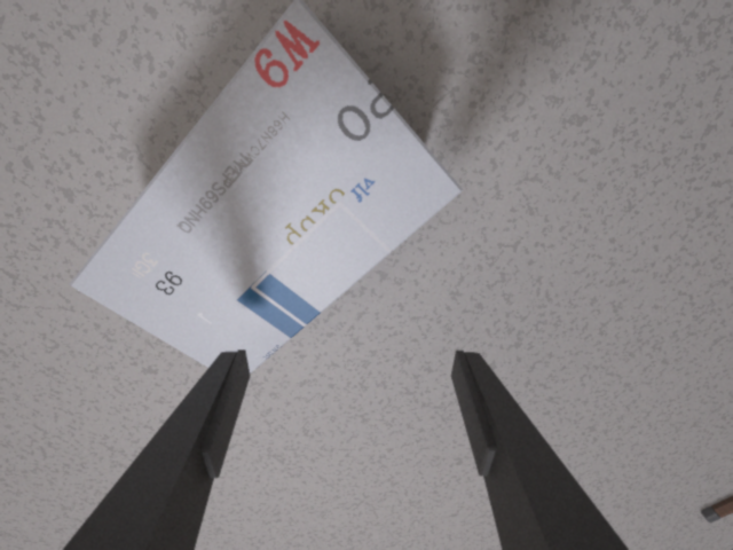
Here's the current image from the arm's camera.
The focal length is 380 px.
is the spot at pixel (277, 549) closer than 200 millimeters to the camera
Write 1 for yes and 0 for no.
0
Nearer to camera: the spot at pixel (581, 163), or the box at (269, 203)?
the box at (269, 203)
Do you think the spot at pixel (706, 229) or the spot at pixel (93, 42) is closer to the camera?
the spot at pixel (93, 42)
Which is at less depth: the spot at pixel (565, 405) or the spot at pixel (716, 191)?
the spot at pixel (716, 191)
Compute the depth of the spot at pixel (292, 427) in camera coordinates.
239 millimeters
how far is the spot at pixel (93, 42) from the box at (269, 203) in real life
95 millimeters
